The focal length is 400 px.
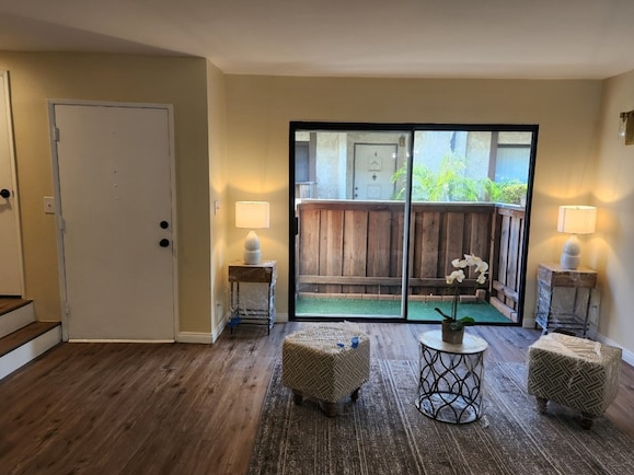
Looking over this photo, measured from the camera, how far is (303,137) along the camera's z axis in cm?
408

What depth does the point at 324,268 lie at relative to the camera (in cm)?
444

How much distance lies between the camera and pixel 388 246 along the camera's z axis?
4346 millimetres

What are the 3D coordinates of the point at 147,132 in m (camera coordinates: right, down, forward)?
(-1.44, -0.89, 3.41)

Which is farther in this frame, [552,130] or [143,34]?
[552,130]

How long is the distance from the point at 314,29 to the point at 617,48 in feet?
7.29

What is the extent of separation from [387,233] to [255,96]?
197cm

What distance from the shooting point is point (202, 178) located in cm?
349

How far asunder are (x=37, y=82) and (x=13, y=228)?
1258 millimetres

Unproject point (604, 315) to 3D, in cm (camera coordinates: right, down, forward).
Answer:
(272, 74, 366)

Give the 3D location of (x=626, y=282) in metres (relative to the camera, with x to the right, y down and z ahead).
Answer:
(2.70, 0.40, 3.37)

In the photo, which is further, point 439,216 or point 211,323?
point 439,216

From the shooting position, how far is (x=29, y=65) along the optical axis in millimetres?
3349

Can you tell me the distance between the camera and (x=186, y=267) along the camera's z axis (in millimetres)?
3591

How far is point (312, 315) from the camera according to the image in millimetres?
4365

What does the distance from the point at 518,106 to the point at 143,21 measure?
337 centimetres

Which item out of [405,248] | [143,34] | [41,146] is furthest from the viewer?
[405,248]

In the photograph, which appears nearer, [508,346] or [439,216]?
[508,346]

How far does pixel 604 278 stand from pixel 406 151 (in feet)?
7.34

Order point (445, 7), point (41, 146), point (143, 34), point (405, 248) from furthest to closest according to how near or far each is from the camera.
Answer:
point (405, 248) → point (41, 146) → point (143, 34) → point (445, 7)

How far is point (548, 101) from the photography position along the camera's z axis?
3.84 meters

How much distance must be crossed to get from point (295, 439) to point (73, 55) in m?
3.44

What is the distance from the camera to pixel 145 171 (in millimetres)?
3450
